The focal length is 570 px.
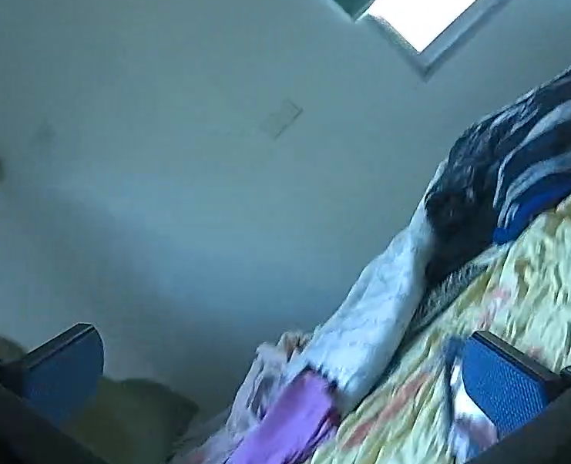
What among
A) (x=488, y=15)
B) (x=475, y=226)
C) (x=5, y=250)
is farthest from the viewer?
(x=5, y=250)

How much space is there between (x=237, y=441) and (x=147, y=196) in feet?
4.680

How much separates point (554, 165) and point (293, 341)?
1139mm

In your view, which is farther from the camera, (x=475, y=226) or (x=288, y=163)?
(x=288, y=163)

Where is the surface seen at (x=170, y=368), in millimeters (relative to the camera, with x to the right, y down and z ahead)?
(-535, 643, 2612)

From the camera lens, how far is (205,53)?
8.007ft

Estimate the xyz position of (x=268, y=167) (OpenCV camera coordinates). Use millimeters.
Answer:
(-73, -276, 2467)

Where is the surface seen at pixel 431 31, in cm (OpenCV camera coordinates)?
(63.8, -86.2, 233.8)

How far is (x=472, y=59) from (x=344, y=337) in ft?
4.889

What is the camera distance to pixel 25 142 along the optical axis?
8.459 ft

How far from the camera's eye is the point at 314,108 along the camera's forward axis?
2416 mm

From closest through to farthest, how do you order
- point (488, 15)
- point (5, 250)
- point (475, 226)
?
point (475, 226) → point (488, 15) → point (5, 250)

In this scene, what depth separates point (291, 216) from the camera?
8.119 ft

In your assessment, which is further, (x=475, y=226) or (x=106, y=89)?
(x=106, y=89)

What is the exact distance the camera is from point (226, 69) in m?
2.440

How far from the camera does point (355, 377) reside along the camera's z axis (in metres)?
1.160

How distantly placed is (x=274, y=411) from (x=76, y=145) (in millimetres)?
1782

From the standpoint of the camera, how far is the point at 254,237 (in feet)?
8.225

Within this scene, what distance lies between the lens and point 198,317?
2.570m

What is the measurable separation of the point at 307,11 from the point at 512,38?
2.983 feet

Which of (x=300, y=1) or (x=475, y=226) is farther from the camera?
(x=300, y=1)

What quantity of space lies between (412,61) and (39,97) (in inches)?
68.65

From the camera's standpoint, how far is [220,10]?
2.409 m
